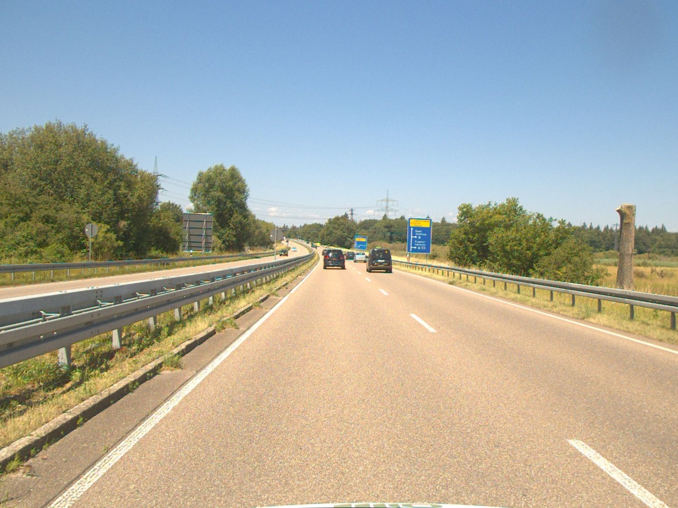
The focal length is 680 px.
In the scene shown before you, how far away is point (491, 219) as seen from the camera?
52451 millimetres

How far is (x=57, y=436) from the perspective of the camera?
549 cm

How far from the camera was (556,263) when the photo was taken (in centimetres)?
3982

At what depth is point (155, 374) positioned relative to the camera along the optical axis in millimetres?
8458

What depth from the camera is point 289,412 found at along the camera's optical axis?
6.60 meters

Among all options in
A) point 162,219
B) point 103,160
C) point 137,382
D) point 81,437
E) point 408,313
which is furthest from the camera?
point 162,219

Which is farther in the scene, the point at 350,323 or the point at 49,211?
the point at 49,211

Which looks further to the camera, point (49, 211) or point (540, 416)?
point (49, 211)

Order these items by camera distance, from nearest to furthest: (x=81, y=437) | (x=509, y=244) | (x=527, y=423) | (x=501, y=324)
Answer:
(x=81, y=437)
(x=527, y=423)
(x=501, y=324)
(x=509, y=244)

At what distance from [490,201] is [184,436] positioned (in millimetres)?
51004

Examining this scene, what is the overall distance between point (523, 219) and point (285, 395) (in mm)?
38477

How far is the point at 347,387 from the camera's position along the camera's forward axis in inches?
308

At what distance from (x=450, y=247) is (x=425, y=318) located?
3968cm

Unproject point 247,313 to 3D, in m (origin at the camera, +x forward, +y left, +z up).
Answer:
(17.14, 2.28, -1.43)

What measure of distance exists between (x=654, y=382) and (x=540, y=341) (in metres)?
3.79

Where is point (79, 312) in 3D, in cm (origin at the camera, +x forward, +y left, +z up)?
(938, 353, -75)

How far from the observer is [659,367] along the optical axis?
9.52 metres

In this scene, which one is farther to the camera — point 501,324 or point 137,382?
point 501,324

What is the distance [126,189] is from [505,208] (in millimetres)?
29849

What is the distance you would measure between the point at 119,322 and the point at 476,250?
4834cm

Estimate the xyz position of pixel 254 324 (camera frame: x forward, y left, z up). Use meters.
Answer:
(14.73, 1.80, -1.44)

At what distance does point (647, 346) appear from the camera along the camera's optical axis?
38.2ft

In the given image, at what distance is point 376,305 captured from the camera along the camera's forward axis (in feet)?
65.6
